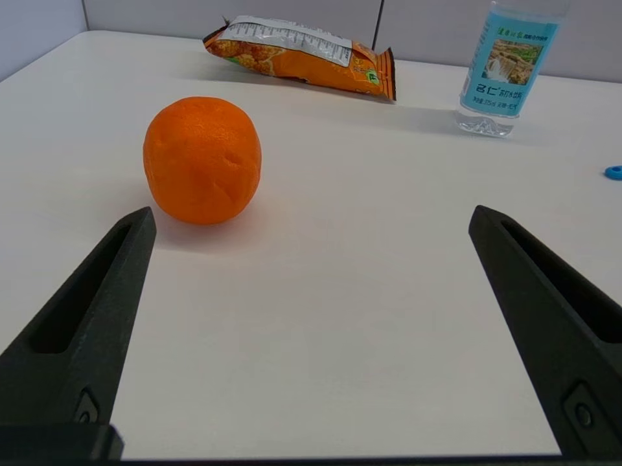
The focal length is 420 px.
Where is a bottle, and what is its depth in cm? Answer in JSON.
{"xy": [523, 20], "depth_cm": 35.3}
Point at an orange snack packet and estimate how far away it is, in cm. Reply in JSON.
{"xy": [284, 49], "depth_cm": 45.2}
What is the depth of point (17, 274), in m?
0.234
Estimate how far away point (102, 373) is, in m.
0.081
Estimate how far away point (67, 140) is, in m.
0.349
